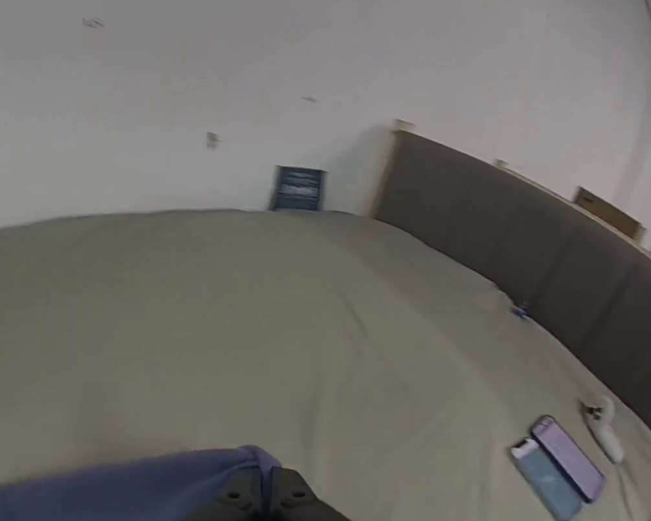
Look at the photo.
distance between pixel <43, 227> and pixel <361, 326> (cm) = 71.4
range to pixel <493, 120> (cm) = 156.4
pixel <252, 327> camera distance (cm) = 53.6
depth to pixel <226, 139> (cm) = 94.9
